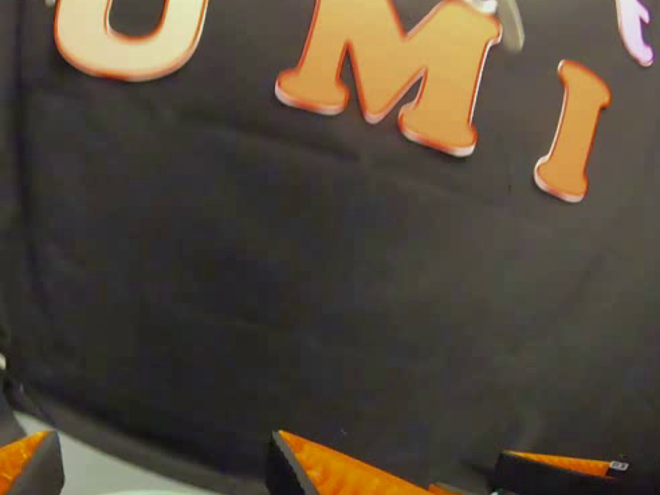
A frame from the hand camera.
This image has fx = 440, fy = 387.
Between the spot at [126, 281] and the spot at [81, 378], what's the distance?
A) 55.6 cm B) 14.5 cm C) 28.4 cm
C) 28.4 cm

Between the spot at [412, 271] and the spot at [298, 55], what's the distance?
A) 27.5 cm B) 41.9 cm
B) 41.9 cm

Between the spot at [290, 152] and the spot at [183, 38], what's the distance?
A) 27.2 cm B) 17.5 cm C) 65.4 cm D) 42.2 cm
A) 27.2 cm

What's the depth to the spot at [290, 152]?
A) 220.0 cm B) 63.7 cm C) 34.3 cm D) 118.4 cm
B) 63.7 cm

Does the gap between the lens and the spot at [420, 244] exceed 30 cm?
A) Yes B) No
A) Yes

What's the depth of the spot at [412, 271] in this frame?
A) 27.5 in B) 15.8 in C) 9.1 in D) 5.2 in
A) 27.5 in

